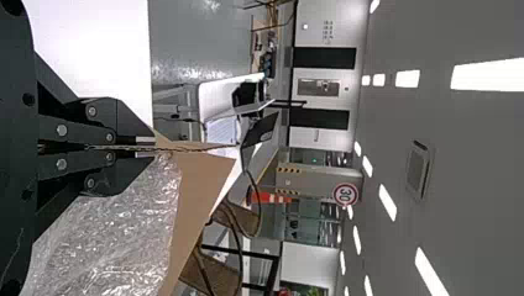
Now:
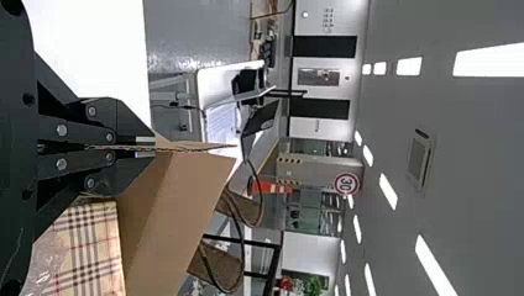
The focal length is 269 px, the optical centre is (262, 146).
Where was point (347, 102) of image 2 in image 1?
[347, 113]
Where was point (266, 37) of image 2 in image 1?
[266, 49]
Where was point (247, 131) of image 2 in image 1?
[247, 142]
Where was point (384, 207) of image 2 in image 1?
[384, 218]
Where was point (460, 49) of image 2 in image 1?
[457, 63]
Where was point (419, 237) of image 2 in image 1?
[419, 250]
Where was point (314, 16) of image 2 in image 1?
[314, 28]
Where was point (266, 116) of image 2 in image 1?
[265, 128]
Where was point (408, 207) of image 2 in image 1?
[408, 219]
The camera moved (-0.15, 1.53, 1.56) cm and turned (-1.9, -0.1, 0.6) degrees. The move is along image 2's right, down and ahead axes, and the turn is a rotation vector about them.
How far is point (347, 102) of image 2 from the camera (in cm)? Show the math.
Same point in image 1: (347, 113)
Lens distortion: small
Corrected for the turn = (347, 113) rotated by (1.9, 0.1, -0.6) degrees = (348, 103)
Parallax in x = 348 - 347 = 1 px, too small to triangulate
Estimated depth ≈ 961.2 cm
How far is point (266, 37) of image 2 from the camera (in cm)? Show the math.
Same point in image 1: (266, 49)
Lens distortion: small
Corrected for the turn = (266, 49) rotated by (1.9, 0.1, -0.6) degrees = (265, 39)
Parallax in y = 39 - 37 = 2 px, too small to triangulate
Estimated depth ≈ 502.2 cm
